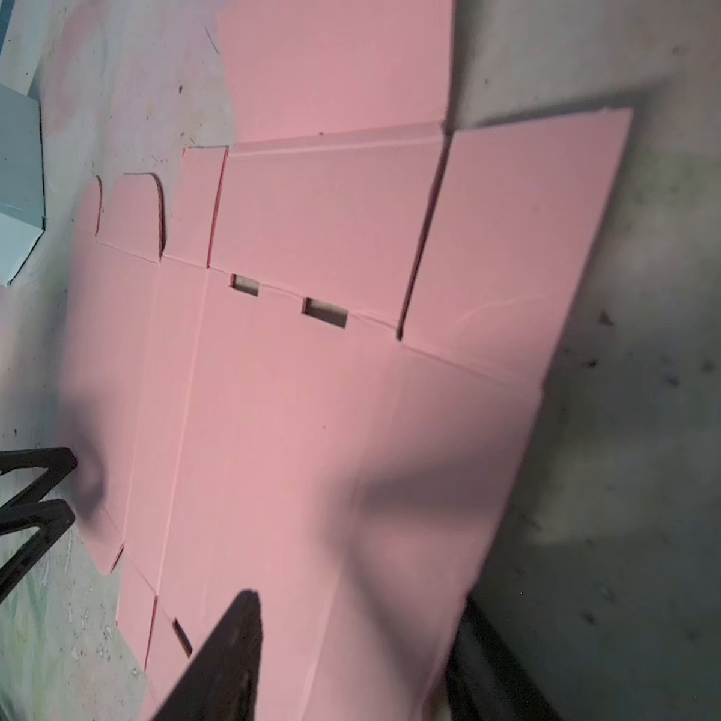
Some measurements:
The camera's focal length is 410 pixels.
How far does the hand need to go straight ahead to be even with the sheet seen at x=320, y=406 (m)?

0.038 meters or so.

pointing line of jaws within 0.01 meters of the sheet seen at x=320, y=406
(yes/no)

No.

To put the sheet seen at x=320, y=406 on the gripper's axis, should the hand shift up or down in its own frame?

Go up.

